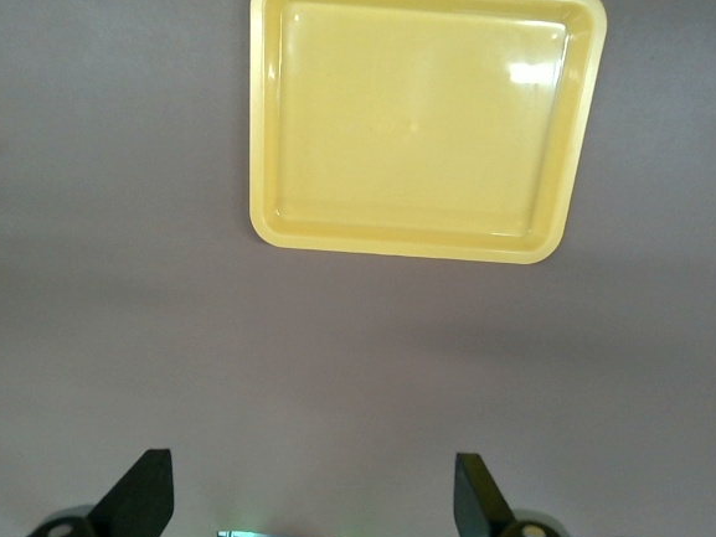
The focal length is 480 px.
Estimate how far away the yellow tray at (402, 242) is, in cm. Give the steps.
True size ≈ 33.5 cm
Opposite edges: (250, 126), (586, 126)
Apparent size = 586 − 250 = 336 px
Distance = focal length × true size / apparent size = 480 × 33.5 / 336 = 47.9 cm
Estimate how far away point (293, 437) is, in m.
0.628
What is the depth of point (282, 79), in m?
0.486
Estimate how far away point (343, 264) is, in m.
0.550
